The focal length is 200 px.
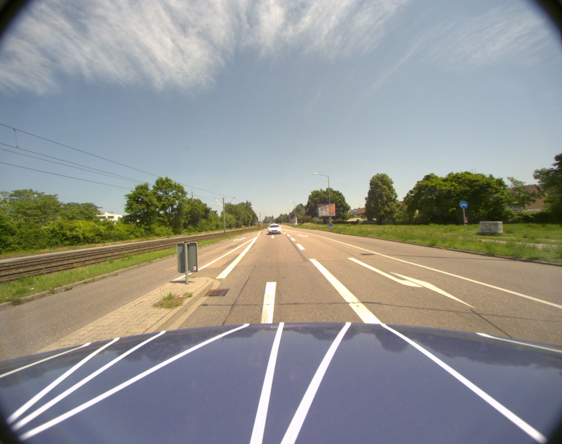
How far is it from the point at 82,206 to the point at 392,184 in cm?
10722

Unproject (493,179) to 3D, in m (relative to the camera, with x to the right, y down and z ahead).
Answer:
(36.88, -7.78, 34.40)

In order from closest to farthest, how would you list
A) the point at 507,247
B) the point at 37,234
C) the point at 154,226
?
the point at 507,247, the point at 37,234, the point at 154,226

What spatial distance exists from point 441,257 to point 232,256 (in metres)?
10.1

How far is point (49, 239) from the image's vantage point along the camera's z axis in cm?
1918

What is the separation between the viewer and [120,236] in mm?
26687

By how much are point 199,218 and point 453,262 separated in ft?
170

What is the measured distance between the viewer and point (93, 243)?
23261mm

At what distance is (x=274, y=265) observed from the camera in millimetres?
7736

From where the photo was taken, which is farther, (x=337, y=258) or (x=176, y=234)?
(x=176, y=234)

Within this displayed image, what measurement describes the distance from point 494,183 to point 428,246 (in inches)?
1375

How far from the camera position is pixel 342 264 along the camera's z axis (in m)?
7.62

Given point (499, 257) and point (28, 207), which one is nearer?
point (499, 257)

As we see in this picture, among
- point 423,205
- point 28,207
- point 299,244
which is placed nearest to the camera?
point 299,244

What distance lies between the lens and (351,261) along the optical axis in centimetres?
804

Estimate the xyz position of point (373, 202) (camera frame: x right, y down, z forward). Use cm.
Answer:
(2592, -620, 5612)

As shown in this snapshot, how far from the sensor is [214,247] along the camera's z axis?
16723mm

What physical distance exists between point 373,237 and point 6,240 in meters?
30.6

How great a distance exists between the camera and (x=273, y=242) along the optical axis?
17.4 meters

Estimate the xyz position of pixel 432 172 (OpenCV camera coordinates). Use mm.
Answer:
(33265, -11322, 43612)

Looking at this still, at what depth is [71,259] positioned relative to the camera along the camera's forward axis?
13.8m

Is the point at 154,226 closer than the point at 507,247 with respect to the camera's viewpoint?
No

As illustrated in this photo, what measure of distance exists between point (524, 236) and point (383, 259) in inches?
557
